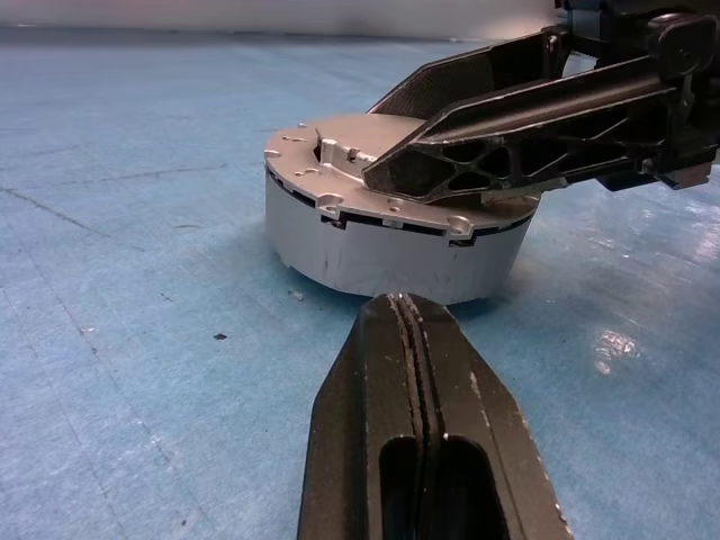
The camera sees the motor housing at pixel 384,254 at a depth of 13.0 centimeters.
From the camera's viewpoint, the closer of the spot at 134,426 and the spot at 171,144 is the spot at 134,426.
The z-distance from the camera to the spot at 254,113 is 31.0 centimeters.
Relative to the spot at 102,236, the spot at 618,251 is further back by 3.6 centimeters.
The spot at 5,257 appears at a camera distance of 14.6 centimeters.
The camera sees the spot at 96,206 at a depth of 18.3 centimeters.
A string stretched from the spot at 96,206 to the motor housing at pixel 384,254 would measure 13.1 centimeters.
